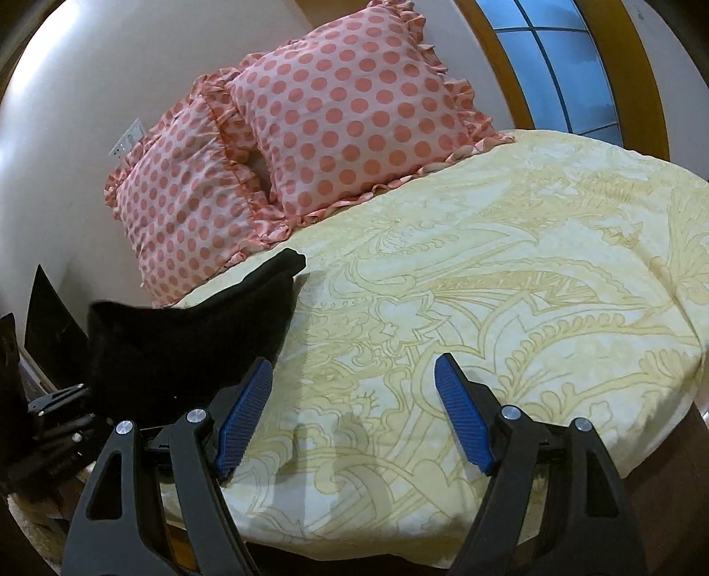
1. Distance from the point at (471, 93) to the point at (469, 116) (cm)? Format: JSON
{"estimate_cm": 5.2}
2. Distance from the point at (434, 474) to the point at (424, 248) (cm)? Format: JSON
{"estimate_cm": 16.9}
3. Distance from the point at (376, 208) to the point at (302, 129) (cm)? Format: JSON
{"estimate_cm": 19.7}
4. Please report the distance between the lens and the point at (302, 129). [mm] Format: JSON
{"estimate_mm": 394}
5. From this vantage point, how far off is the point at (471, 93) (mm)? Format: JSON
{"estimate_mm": 383}
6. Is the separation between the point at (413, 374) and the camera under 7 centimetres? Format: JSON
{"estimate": false}
